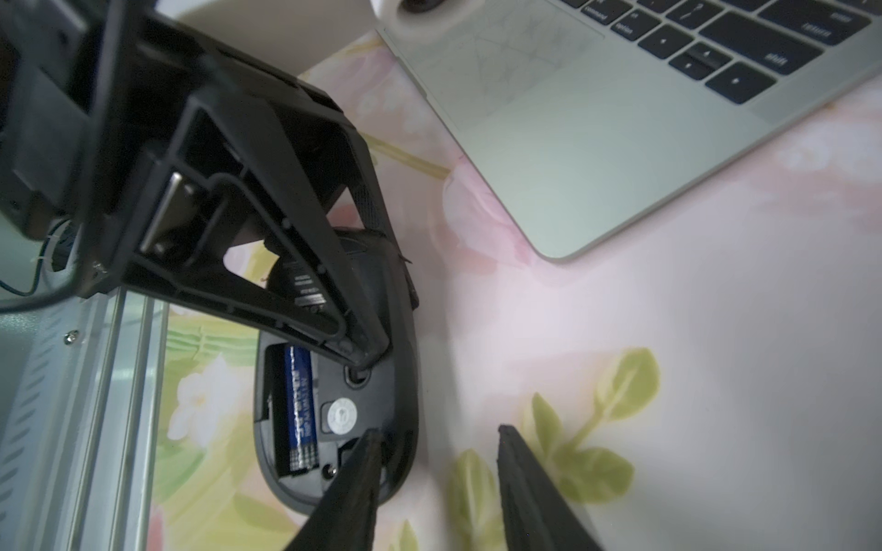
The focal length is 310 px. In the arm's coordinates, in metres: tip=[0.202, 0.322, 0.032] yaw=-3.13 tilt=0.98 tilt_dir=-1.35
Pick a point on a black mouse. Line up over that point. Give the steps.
Black mouse: pixel (395, 396)
Spot straight below the gripper: (457, 444)
Error right in the picture ~ -0.014 m
Error up in the picture ~ 0.013 m
Picture right, in the arm's axes = (cos(yaw), sin(yaw)) = (cos(-3.13), sin(-3.13)) = (-1.000, -0.012)
Picture up, in the arm's axes = (-sin(yaw), cos(yaw)) = (0.012, -1.000)
Move = error right * picture right + error up * picture up = -0.014 * (-1.000, -0.012) + 0.013 * (0.012, -1.000) = (0.014, -0.013) m
Target = tip + move = (0.202, 0.322) + (0.014, -0.013) = (0.216, 0.309) m
Length of the move = sqrt(0.014**2 + (-0.013)**2) = 0.019 m
Lined up before moving (within 0.02 m)? 0.019 < 0.02, so yes
